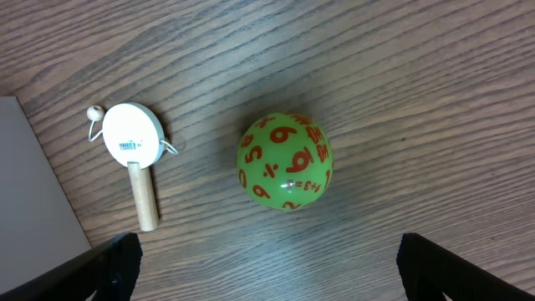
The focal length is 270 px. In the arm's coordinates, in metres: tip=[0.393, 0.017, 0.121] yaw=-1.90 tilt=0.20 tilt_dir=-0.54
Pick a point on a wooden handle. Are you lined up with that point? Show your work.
Wooden handle: at (140, 175)
Where the gripper would land: (260, 183)
Error right in the picture ≈ -0.091 m
Error up in the picture ≈ -0.011 m (measured parallel to the ground, though from here the point appears above the landing spot)
Picture right, in the arm's axes = (cos(yaw), sin(yaw)) = (cos(-1.90), sin(-1.90)) = (-0.323, -0.946)
Picture up, in the arm's axes = (-sin(yaw), cos(yaw)) = (0.946, -0.323)
Move = error right × picture right + error up × picture up = -0.091 × (-0.323, -0.946) + (-0.011) × (0.946, -0.323) = (0.019, 0.090) m
Target = tip + move = (0.393, 0.017) + (0.019, 0.090) = (0.412, 0.107) m
Length of the move = √(0.019² + 0.090²) = 0.092 m
Lined up (within 0.02 m)? 0.092 ≥ 0.02, so no
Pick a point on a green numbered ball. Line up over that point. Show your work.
Green numbered ball: at (285, 151)
Where the gripper would land: (260, 183)
Error right in the picture ≈ 0.014 m
Error up in the picture ≈ 0.020 m
Picture right, in the arm's axes = (cos(yaw), sin(yaw)) = (cos(-1.90), sin(-1.90)) = (-0.323, -0.946)
Picture up, in the arm's axes = (-sin(yaw), cos(yaw)) = (0.946, -0.323)
Move = error right × picture right + error up × picture up = 0.014 × (-0.323, -0.946) + 0.020 × (0.946, -0.323) = (0.014, -0.020) m
Target = tip + move = (0.393, 0.017) + (0.014, -0.020) = (0.407, -0.003) m
Length of the move = √(0.014² + (-0.020)²) = 0.024 m
Lined up to begin with (within 0.02 m)? 0.024 ≥ 0.02, so no
